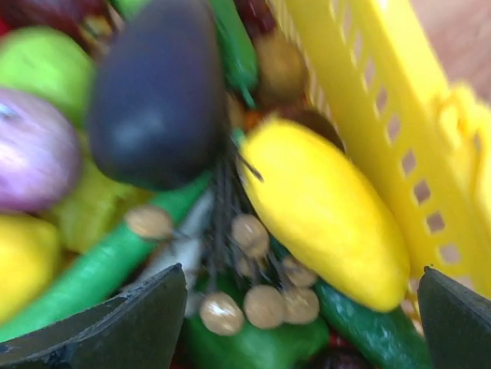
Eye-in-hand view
In this image, the depth of the cucumber near (382, 333) is roughly 23.7 cm.
The estimated width of the yellow squash near (324, 214) is 5.6 cm.
Judging from the image, the yellow squash near (324, 214) is about 12.0 cm long.
Looking at the pear and the yellow squash near (324, 214), the one further back is the pear.
The photo places the dark eggplant near (157, 116) at a depth of 20.2 cm.
